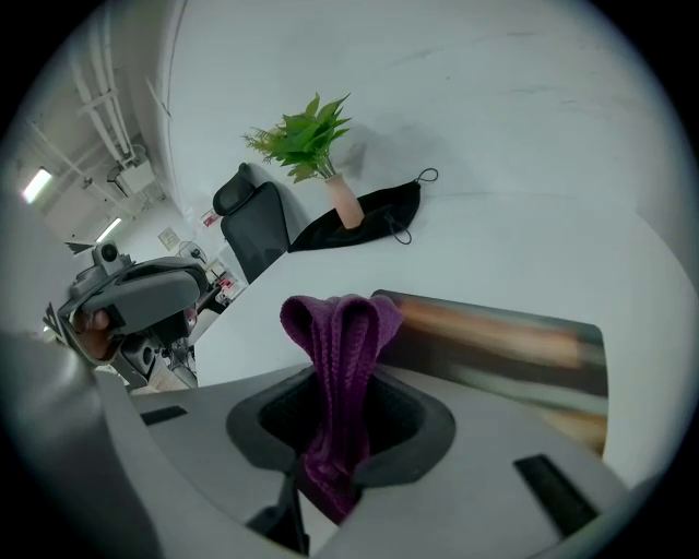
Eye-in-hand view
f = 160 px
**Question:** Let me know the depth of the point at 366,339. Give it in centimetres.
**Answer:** 8.9 centimetres from the camera.

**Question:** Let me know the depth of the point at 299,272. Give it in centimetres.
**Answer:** 33.9 centimetres from the camera.

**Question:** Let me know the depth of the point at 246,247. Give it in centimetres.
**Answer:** 80.6 centimetres from the camera.

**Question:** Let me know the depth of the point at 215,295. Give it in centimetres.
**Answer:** 75.6 centimetres from the camera.

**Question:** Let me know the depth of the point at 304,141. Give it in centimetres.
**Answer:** 21.8 centimetres from the camera.

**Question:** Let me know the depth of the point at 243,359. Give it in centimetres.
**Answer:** 21.1 centimetres from the camera.

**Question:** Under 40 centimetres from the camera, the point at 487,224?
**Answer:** yep

